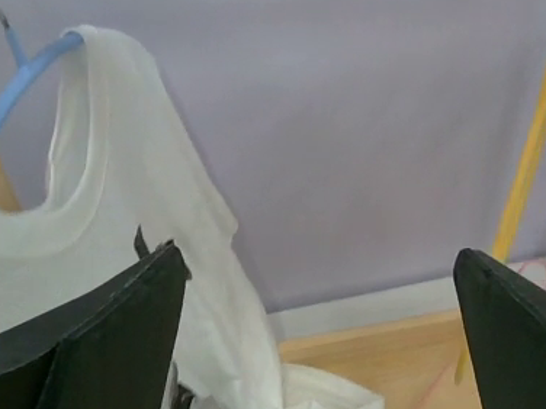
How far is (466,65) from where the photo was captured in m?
0.610

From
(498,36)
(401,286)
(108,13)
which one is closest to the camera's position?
(108,13)

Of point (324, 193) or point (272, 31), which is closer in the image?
point (272, 31)

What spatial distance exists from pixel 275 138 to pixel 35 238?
361 millimetres

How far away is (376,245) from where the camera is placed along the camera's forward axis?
768 mm

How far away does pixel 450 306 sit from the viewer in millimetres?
780

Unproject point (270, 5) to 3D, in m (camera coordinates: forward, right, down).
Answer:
(0.539, -0.001, -0.191)

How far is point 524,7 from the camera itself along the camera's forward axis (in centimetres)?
57.6

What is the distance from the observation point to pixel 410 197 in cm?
72.3

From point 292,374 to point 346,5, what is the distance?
43.3cm

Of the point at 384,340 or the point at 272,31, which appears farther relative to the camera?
the point at 384,340

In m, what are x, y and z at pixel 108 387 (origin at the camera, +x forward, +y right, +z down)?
(0.102, -0.028, 0.032)

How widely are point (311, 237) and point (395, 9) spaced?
1.013ft

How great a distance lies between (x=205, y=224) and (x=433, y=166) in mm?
301

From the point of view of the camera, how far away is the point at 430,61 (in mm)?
601

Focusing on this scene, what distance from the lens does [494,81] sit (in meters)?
0.629

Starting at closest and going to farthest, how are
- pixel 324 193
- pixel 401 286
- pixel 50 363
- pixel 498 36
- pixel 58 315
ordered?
1. pixel 50 363
2. pixel 58 315
3. pixel 498 36
4. pixel 324 193
5. pixel 401 286

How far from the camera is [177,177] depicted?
20.87 inches

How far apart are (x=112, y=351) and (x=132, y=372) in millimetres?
12

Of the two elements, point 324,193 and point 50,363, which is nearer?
point 50,363

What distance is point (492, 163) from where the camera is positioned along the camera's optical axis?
706 millimetres

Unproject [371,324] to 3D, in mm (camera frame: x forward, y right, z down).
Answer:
(709, 124, 151)

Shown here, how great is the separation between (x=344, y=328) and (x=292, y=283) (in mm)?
94
